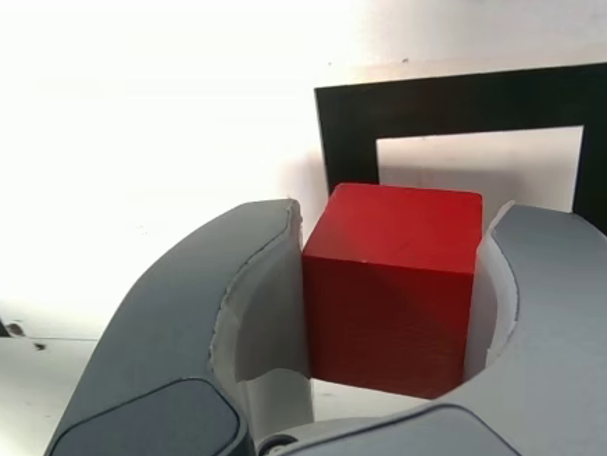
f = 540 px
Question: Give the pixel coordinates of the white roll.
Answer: can't see any white roll

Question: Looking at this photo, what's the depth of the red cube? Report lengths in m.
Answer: 0.116 meters

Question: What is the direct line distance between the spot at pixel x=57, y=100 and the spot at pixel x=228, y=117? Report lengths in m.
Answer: 0.062 meters

